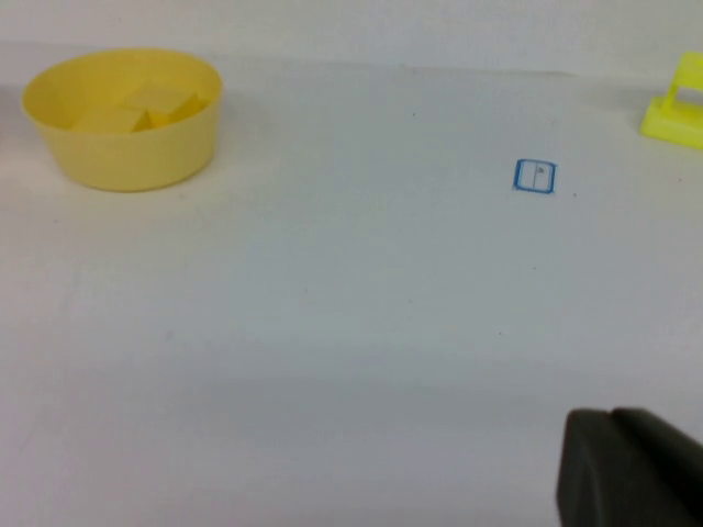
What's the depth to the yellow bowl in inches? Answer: 16.3 inches
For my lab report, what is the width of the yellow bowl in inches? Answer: 4.5 inches
